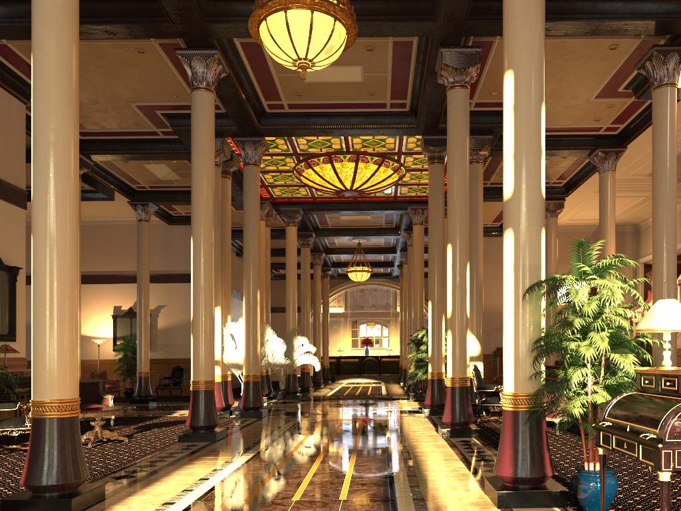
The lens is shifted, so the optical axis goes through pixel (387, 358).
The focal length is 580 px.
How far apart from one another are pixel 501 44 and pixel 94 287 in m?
16.8

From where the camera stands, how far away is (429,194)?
40.5 ft

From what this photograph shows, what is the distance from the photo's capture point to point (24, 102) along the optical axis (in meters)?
10.4

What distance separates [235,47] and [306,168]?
5.22m

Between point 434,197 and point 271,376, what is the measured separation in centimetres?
2360

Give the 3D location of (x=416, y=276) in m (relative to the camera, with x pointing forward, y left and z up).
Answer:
(17.88, -0.91, 2.54)

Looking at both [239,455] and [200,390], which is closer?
[239,455]

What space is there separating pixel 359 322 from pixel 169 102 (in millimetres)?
23309

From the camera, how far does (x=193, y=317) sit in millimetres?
8811

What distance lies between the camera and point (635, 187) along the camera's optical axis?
17584mm

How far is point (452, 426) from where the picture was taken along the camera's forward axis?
29.0 ft

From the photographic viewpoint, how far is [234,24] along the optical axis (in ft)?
26.4

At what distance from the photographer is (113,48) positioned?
9.19m

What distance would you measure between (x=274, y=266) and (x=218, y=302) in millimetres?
17797

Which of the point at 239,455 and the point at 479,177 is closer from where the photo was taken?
the point at 239,455

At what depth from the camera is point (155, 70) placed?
9.91 meters

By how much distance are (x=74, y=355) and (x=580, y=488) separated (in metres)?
4.26

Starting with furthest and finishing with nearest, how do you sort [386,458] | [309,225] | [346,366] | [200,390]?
[346,366]
[309,225]
[200,390]
[386,458]

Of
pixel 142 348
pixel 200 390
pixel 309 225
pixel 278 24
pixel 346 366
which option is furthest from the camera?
pixel 346 366

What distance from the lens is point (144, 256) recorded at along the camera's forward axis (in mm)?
16964

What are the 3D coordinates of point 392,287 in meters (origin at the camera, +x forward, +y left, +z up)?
(33.96, -0.29, 4.16)

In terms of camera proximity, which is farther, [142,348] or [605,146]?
[142,348]

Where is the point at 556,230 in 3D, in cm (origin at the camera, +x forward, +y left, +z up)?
(1746, -511, 386)
